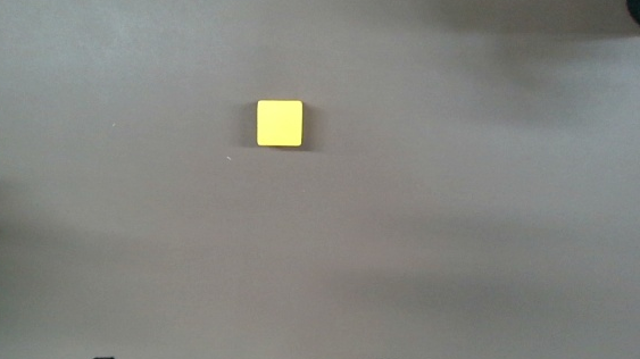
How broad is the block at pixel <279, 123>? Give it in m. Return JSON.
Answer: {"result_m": 0.052}
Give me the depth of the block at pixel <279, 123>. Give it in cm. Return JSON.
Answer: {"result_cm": 48.8}
